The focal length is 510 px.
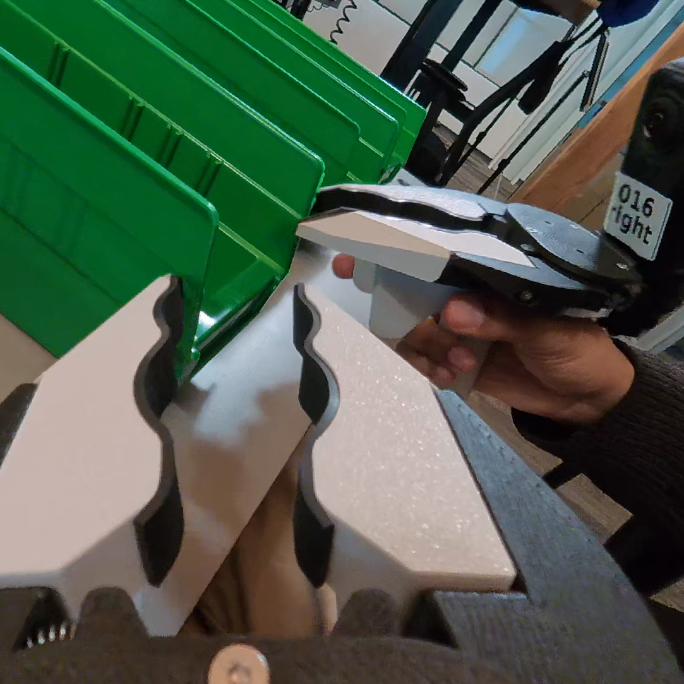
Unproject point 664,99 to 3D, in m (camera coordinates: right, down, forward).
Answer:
(0.128, -0.101, 0.238)

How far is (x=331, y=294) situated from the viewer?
37.3cm

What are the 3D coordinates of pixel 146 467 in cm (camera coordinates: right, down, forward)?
(-3.0, 1.9, 7.3)

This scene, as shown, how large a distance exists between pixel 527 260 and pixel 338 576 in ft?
0.647

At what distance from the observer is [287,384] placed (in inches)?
10.65

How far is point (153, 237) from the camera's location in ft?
0.480

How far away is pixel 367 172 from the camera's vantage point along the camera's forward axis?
42.3 centimetres

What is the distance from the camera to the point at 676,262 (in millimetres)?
263

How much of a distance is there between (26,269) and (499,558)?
0.178 metres

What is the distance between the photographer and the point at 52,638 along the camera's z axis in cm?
5.6

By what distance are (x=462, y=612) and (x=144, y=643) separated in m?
0.037

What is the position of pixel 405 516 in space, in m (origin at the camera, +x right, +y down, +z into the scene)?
(0.008, 0.024, 0.074)

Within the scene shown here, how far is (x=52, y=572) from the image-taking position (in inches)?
2.28

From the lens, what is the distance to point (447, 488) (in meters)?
0.079

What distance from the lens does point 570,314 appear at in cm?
25.1
